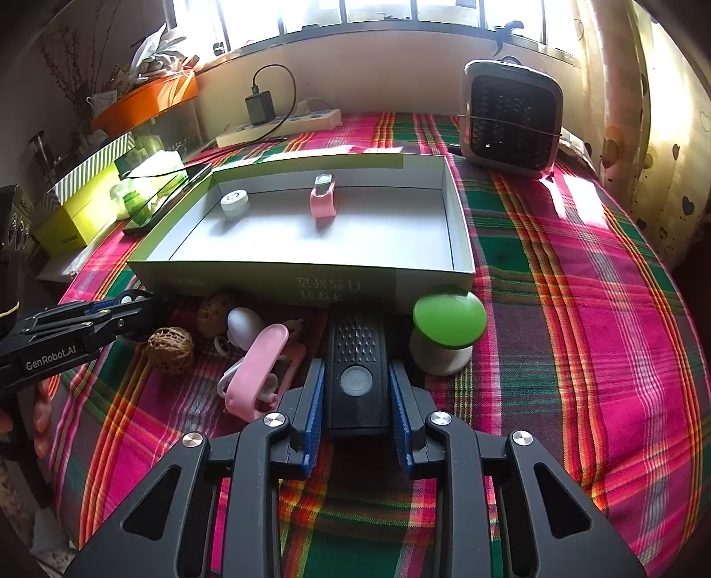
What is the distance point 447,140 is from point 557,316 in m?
0.321

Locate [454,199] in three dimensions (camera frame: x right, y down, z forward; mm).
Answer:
(69, -67, 170)

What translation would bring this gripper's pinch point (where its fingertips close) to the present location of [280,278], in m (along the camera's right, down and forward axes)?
(-0.040, -0.047, 0.013)

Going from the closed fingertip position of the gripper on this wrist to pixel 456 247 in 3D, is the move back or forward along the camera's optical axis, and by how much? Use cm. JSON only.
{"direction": "forward", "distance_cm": 3.5}

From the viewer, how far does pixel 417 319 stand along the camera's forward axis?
0.113 meters

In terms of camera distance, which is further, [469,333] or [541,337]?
[541,337]

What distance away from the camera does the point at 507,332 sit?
136 mm

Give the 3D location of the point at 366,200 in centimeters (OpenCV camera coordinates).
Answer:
(1.1, -8.5, 22.7)

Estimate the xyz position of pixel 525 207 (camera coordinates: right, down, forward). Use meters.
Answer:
(0.164, -0.086, 0.213)

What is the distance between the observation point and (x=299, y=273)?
0.136 m

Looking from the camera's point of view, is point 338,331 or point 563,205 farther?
point 563,205

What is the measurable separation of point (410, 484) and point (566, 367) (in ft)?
0.345

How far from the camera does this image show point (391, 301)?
0.142 m

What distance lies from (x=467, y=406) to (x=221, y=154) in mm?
538

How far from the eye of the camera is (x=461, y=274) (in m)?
0.118

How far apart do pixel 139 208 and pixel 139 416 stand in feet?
1.123

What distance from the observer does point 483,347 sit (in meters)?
0.133

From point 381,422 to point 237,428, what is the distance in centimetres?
7.4

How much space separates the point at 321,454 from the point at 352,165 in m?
0.227

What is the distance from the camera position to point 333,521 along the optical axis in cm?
8.5

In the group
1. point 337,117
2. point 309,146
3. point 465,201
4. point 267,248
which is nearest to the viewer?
point 267,248

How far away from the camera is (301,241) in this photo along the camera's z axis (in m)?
0.202

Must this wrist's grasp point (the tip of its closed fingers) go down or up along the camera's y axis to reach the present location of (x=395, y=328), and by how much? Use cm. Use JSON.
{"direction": "up", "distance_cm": 2.0}

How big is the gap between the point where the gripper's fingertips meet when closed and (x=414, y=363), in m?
0.029

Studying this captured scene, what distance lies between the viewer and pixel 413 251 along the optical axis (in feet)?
0.595

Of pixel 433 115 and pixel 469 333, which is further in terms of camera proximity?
pixel 433 115

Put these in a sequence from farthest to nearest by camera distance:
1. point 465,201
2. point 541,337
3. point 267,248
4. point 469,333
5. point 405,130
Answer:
point 405,130
point 465,201
point 267,248
point 541,337
point 469,333
